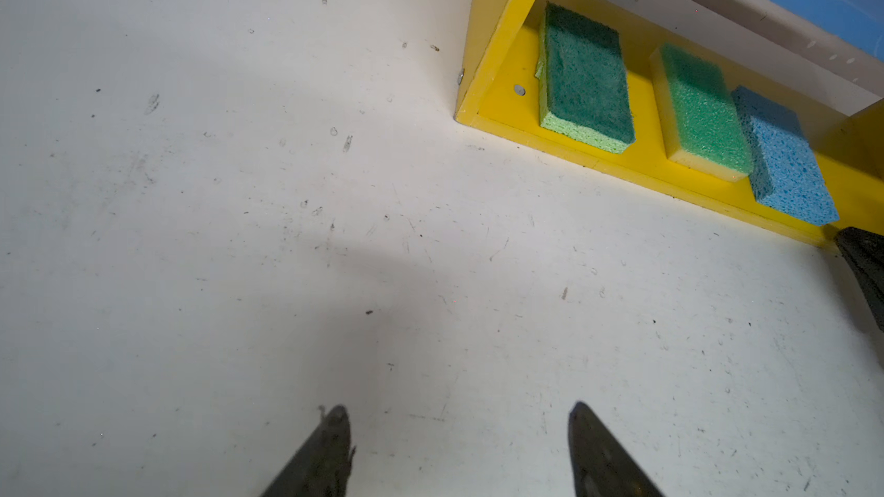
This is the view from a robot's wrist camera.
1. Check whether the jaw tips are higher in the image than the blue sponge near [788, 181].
No.
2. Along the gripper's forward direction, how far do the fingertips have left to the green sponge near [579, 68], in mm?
That'd be 221 mm.
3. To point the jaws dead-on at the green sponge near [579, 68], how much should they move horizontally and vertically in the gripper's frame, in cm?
The in-plane displacement from the gripper axis to the green sponge near [579, 68] amounts to 9.2 cm to the right and 6.3 cm up.
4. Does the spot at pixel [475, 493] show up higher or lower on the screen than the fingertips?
In the picture, the spot at pixel [475, 493] appears lower than the fingertips.
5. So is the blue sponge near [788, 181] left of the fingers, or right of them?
Right!
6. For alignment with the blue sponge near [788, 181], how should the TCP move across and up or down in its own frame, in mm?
To line the gripper up with the blue sponge near [788, 181] in its own frame, it should move 285 mm to the right and 22 mm down.
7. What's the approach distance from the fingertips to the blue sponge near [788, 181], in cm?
About 22.1 cm along the axis.
